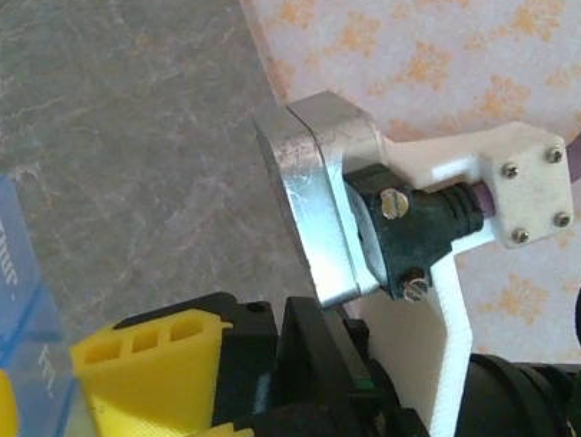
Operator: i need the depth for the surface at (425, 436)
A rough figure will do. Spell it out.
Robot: five inches
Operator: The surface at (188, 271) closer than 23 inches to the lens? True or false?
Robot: true
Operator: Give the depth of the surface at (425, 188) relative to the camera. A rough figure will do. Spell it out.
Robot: four inches
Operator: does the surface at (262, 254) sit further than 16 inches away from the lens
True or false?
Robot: true
